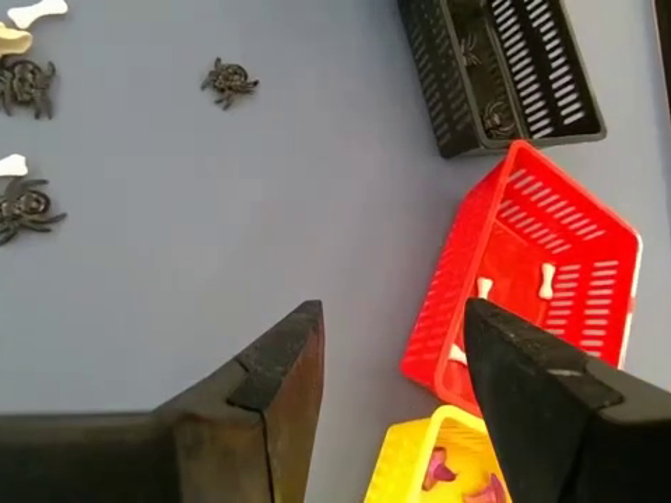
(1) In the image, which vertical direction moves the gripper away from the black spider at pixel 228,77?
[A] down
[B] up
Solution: [A] down
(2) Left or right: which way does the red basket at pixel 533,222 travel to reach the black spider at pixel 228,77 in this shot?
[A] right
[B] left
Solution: [B] left
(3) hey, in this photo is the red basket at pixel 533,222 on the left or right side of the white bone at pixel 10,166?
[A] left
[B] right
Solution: [B] right
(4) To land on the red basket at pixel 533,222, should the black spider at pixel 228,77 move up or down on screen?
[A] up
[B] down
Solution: [B] down
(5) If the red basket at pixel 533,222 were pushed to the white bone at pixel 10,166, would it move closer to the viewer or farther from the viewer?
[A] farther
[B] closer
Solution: [B] closer
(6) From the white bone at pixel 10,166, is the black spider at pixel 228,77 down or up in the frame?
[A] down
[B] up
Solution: [B] up
